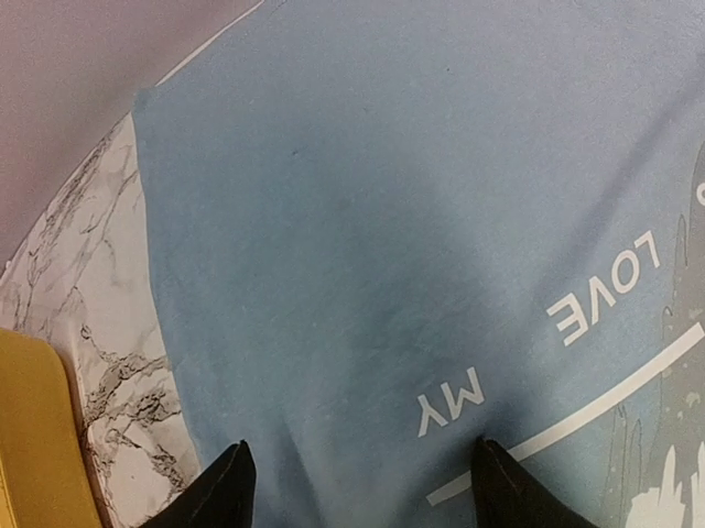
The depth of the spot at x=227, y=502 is 7.3cm.
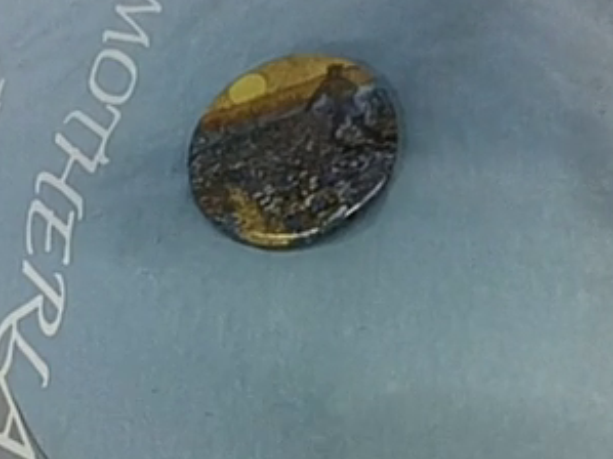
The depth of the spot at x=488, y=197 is 12.5cm.
